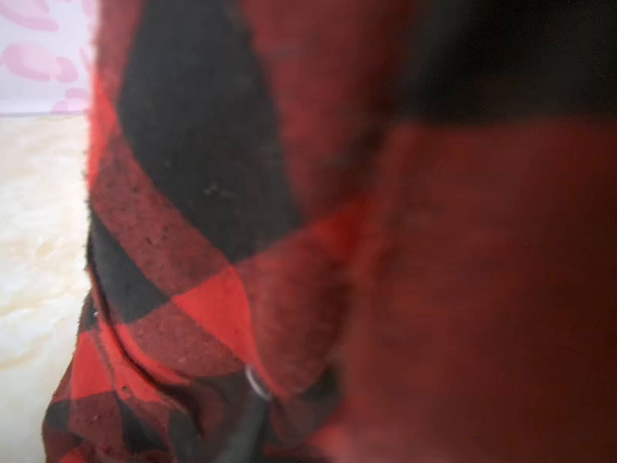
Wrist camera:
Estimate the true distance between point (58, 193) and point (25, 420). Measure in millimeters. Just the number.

239

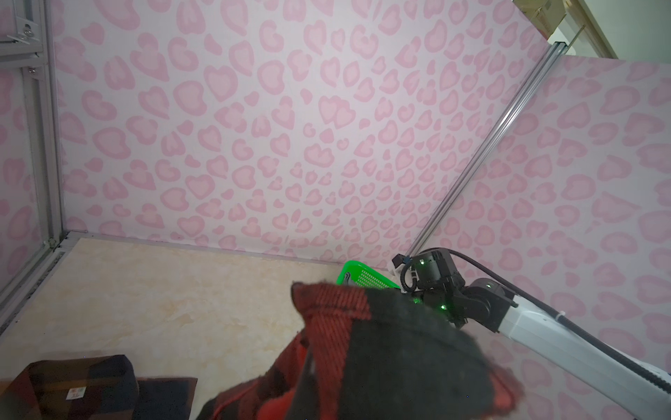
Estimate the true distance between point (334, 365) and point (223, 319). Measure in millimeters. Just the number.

619

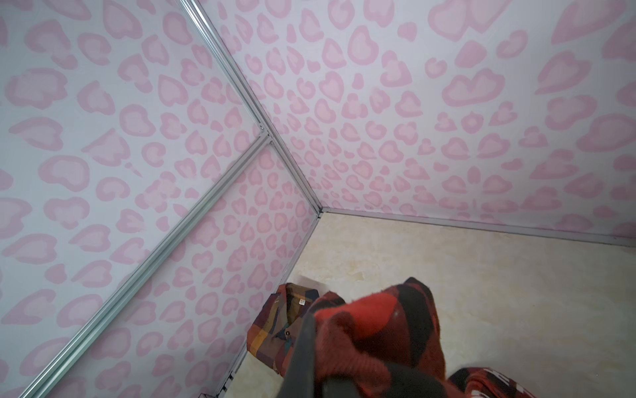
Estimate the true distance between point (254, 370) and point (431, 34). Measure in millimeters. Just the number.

893

